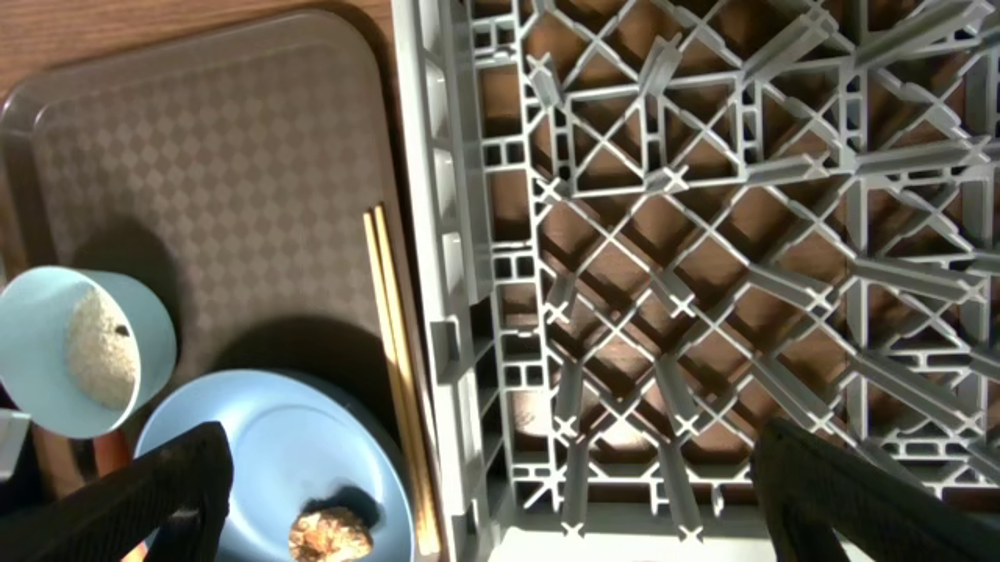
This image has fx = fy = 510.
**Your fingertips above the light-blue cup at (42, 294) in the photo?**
No.

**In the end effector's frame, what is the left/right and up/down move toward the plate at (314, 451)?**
In the gripper's own frame, pointing the fingers straight at the plate at (314, 451) calls for a shift of 131 mm to the left and 192 mm down.

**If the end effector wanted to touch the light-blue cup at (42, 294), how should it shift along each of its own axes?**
The fingertips will meet the light-blue cup at (42, 294) after a gripper-frame move of 315 mm to the left, 83 mm down and 238 mm forward.

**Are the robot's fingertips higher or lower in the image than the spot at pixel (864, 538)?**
In the image, the robot's fingertips appear higher than the spot at pixel (864, 538).

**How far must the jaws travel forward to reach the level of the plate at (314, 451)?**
205 mm in the pointing direction.

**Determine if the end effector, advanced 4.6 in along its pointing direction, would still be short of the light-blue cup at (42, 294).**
yes

